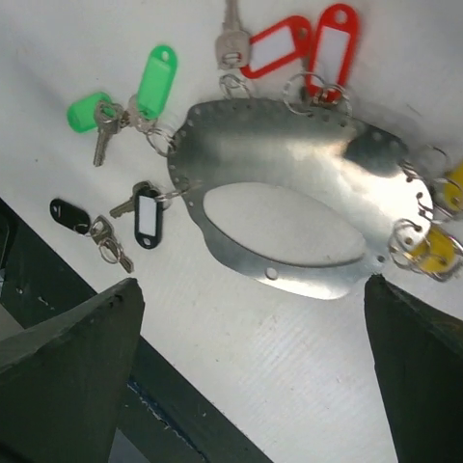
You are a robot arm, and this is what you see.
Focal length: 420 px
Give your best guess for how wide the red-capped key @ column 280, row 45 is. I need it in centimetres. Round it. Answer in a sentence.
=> The red-capped key @ column 280, row 45 measures 2 centimeters across.
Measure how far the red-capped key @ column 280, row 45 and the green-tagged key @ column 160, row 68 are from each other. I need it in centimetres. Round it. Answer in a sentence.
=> The estimated distance from the green-tagged key @ column 160, row 68 to the red-capped key @ column 280, row 45 is 8 centimeters.
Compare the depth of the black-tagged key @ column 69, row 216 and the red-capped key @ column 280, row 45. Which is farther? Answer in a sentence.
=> Comparing how far the black-tagged key @ column 69, row 216 and the red-capped key @ column 280, row 45 are from the camera, the farther is the black-tagged key.
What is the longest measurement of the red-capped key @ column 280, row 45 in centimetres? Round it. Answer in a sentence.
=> The longest visible dimension of the red-capped key @ column 280, row 45 is 4 centimeters.
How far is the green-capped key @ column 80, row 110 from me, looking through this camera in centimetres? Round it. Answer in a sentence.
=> The distance from the camera to the green-capped key @ column 80, row 110 comes out to 31 centimeters.
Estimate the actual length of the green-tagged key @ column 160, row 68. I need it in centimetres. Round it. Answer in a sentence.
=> The longest visible dimension of the green-tagged key @ column 160, row 68 is 5 centimeters.
